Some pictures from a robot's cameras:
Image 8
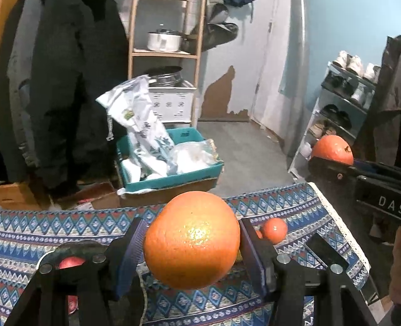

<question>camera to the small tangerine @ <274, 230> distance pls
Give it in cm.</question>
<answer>~41.8 centimetres.</answer>
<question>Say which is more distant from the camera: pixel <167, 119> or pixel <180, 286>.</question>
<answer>Pixel <167, 119>.</answer>
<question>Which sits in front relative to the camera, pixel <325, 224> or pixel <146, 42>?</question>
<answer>Pixel <325, 224>.</answer>
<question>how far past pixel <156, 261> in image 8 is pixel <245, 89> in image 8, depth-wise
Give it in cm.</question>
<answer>~171.4 centimetres.</answer>
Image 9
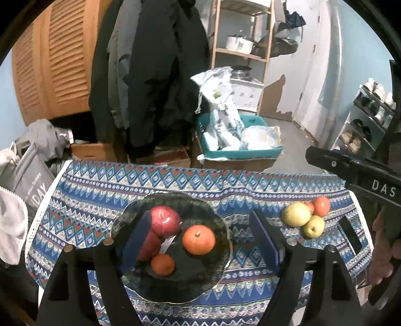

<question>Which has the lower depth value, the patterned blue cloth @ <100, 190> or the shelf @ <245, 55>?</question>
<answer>The patterned blue cloth.</answer>
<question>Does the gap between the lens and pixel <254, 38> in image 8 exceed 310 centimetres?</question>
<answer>No.</answer>
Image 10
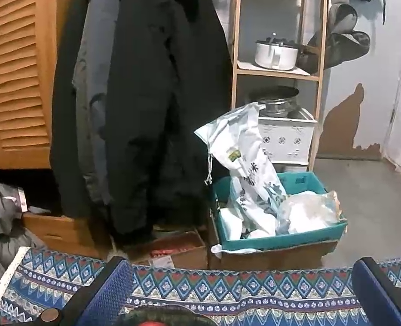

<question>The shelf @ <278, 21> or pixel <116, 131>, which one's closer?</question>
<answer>Pixel <116, 131>.</answer>
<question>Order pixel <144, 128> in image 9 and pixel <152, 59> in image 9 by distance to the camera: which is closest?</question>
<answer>Pixel <152, 59> in image 9.</answer>
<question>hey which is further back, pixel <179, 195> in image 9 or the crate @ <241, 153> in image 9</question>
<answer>The crate @ <241, 153> in image 9.</answer>
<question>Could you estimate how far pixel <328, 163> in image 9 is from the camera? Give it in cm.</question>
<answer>~9.7 centimetres.</answer>
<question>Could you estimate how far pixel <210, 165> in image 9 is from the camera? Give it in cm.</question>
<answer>~58.5 centimetres.</answer>
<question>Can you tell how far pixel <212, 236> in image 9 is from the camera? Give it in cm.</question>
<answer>~27.9 centimetres.</answer>
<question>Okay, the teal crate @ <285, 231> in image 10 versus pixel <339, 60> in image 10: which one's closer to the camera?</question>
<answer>The teal crate @ <285, 231> in image 10.</answer>
